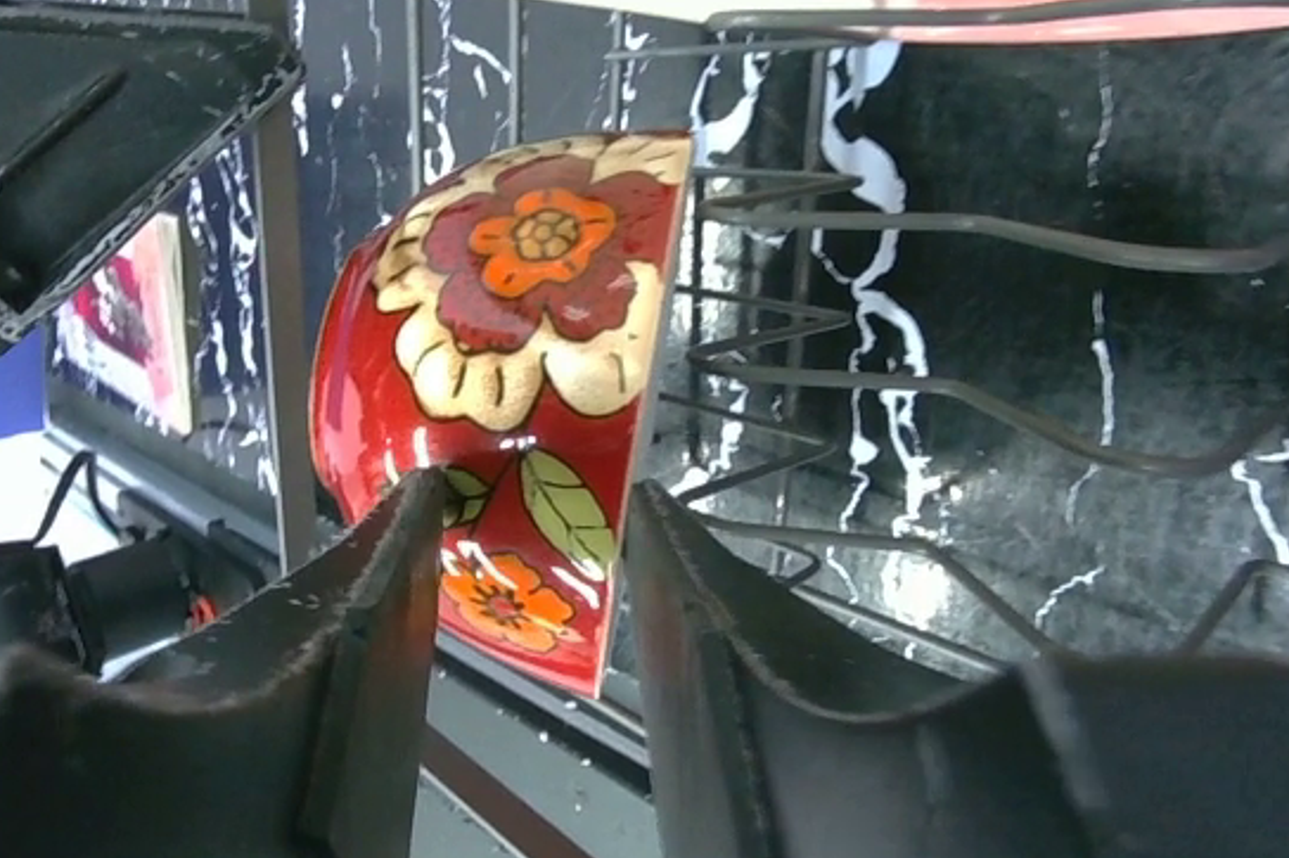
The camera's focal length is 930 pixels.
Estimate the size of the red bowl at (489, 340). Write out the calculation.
True size ~ 8.7 cm
Opposite edges: (442, 625), (521, 148)
Apparent size = sqrt((521 - 442)**2 + (625 - 148)**2) = 483 px
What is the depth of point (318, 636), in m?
0.082
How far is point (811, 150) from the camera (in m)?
0.235
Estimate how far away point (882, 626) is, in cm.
24.4
